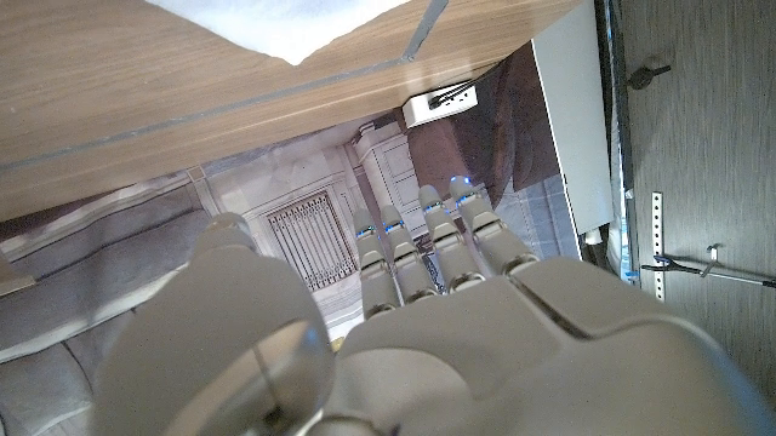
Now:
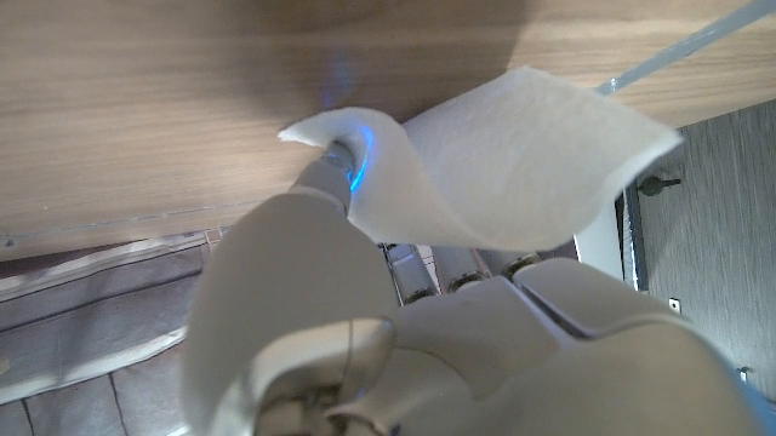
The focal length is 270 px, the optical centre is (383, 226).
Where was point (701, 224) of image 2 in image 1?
[687, 111]
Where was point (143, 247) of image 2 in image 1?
[131, 193]
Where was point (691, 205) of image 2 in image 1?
[679, 92]
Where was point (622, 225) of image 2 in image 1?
[610, 126]
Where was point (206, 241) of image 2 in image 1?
[190, 180]
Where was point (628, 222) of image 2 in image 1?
[616, 121]
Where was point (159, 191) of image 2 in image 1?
[114, 83]
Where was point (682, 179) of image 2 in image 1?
[671, 65]
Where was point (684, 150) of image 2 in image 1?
[675, 31]
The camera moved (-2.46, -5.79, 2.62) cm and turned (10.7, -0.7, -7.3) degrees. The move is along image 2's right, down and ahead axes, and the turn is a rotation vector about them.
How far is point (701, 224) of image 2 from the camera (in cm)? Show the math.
In image 1: (687, 111)
Lens distortion: small, but non-square pixels can throw off triangulation
Estimated depth ≈ 123.7 cm
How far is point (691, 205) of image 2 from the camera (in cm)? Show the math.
In image 1: (679, 92)
Lens distortion: small, but non-square pixels can throw off triangulation
Estimated depth ≈ 125.9 cm
